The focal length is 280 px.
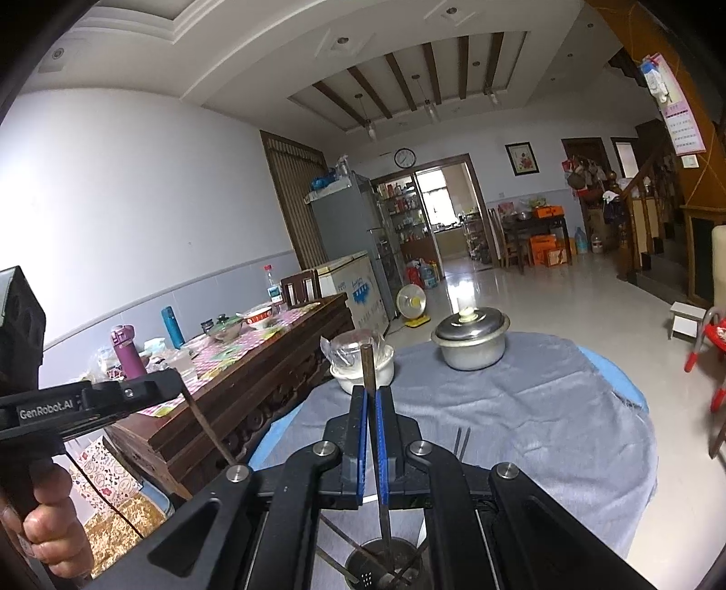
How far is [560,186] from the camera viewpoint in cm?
345.0

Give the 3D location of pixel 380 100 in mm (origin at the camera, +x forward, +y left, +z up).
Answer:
(2741, -154, 2780)

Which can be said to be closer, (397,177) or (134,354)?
(134,354)

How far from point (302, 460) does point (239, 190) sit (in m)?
2.53

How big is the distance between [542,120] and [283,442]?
5422 mm

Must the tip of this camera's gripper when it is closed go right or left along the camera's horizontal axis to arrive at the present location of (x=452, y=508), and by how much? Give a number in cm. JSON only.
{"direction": "right", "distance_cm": 2.0}

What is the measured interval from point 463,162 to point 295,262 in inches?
130.54

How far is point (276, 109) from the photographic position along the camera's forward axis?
218.9cm

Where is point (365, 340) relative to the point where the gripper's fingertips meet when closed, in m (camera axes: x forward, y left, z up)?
(0.571, 0.006, -0.014)

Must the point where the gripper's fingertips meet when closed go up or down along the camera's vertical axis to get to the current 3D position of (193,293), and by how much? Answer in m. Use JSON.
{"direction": "up", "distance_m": 0.202}

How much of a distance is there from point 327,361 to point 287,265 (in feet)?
5.89

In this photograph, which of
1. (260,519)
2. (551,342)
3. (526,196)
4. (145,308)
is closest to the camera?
(260,519)

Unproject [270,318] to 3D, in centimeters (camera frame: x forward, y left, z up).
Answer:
(100.1, 36.5, 0.4)

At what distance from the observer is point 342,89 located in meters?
2.31

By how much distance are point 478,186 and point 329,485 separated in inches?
192.14

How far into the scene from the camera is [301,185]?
10.003 feet

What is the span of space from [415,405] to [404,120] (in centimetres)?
435.7

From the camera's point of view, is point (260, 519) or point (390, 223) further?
point (390, 223)

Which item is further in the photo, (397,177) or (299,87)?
(397,177)

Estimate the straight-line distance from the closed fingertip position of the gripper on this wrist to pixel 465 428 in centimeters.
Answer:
43.8

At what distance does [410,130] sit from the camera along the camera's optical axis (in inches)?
153.81

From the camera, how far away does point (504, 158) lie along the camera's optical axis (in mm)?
3636

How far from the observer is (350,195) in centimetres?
292.7

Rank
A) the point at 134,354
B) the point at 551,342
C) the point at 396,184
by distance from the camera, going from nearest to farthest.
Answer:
the point at 134,354 < the point at 551,342 < the point at 396,184

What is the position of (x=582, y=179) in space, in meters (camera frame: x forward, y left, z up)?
(3.205, -3.624, 2.361)

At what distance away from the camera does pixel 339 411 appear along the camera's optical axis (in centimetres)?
68.6

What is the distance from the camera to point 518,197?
3.80m
